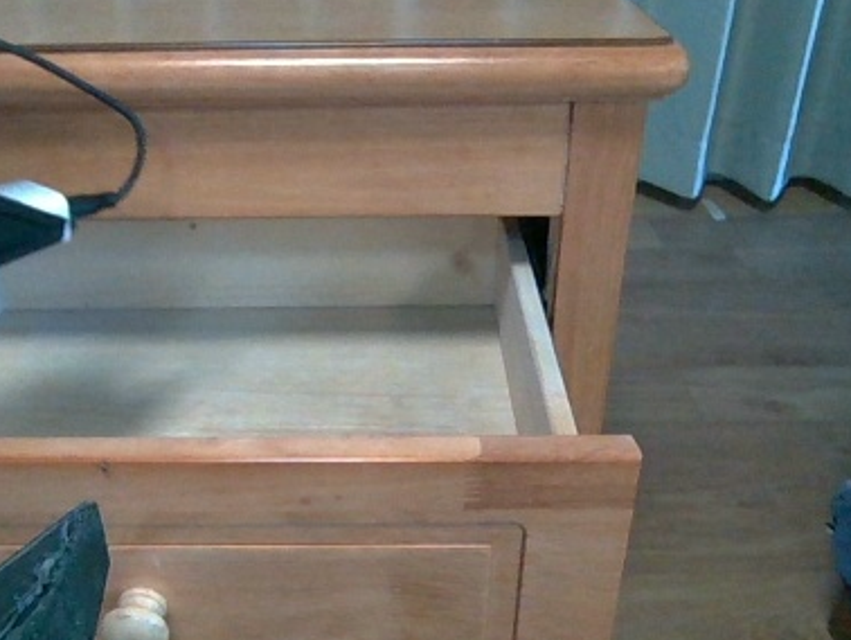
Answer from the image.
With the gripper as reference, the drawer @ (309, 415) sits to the left.
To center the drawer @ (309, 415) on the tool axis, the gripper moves 5.1 cm to the left and 22.5 cm down.
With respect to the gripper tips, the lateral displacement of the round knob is 10.0 cm to the left.
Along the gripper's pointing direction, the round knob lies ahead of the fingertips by 15.2 cm.
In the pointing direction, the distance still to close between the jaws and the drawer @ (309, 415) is 33.3 cm.
